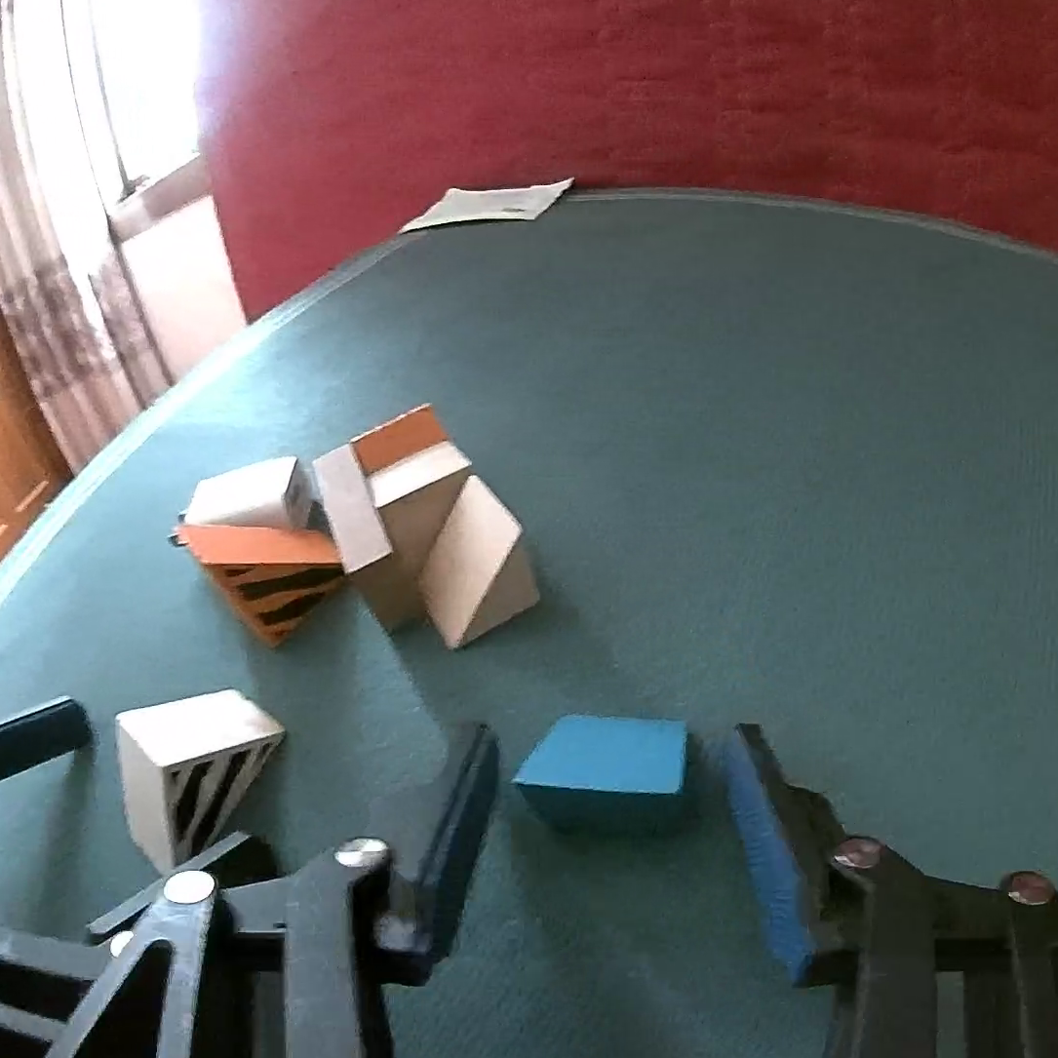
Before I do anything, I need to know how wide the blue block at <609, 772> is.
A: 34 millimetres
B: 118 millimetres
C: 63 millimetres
A
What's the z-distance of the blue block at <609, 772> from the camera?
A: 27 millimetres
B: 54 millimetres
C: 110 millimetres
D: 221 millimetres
C
